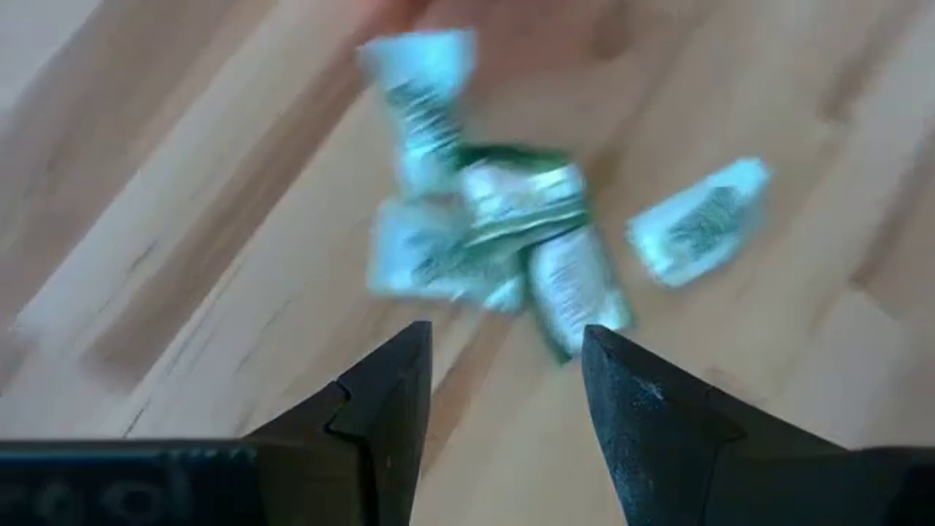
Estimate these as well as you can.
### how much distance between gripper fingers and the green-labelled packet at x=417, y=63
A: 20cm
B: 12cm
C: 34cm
B

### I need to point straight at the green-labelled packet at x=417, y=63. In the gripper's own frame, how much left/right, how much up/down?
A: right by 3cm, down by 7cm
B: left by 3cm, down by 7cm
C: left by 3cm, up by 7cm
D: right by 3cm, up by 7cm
C

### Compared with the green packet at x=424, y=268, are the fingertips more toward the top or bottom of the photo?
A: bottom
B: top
A

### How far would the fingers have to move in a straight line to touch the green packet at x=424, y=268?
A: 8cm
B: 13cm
A

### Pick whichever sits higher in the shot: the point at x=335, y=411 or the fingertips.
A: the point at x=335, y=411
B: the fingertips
B

